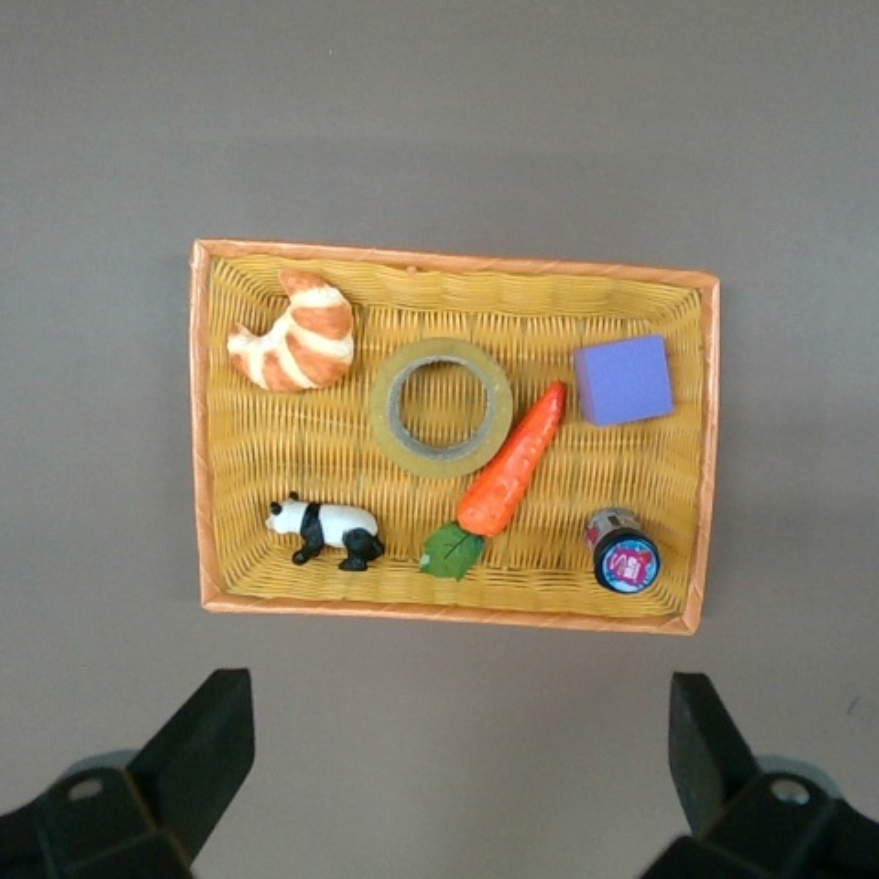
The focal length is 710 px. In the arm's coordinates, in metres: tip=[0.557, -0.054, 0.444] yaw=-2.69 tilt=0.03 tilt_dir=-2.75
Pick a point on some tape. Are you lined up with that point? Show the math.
Tape: pixel (423, 458)
Where the gripper would land: (478, 478)
Error right in the image ≈ -0.041 m
Error up in the image ≈ 0.020 m
Image right, in the arm's axes = (cos(yaw), sin(yaw)) = (cos(-2.69), sin(-2.69)) = (-0.900, -0.436)
Image up, in the arm's axes = (-sin(yaw), cos(yaw)) = (0.436, -0.900)
Move = error right * image right + error up * image up = -0.041 * (-0.900, -0.436) + 0.020 * (0.436, -0.900) = (0.046, 0.000) m
New position = tip + move = (0.557, -0.054) + (0.046, 0.000) = (0.603, -0.054) m
Distance to move = sqrt(0.046^2 + 0.000^2) = 0.046 m
Lined up (within 0.02 m)? 0.046 >= 0.02, so no
